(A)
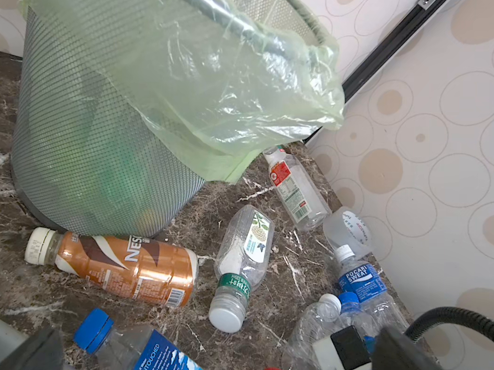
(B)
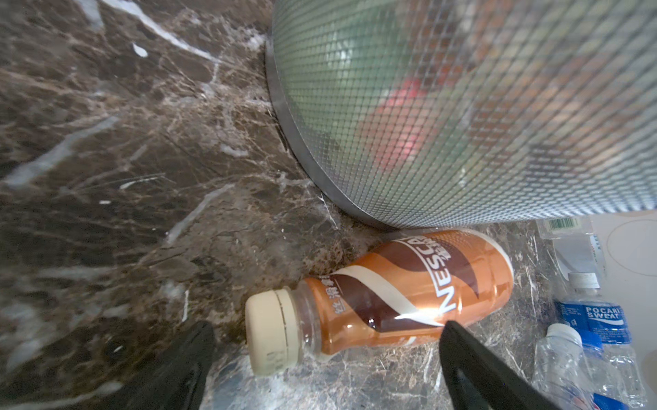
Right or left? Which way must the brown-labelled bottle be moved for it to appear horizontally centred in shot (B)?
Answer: left
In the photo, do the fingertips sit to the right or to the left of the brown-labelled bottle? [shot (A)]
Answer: right
